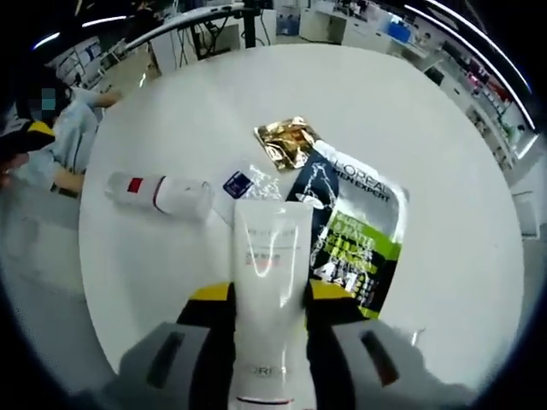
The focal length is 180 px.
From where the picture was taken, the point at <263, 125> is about 7.5 inches away.
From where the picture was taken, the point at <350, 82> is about 9.9 inches away.
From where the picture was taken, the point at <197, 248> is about 5.3 inches away.
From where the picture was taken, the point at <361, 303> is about 4.5 inches away.
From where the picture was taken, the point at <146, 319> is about 4.1 inches away.
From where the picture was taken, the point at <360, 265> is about 5.0 inches away.
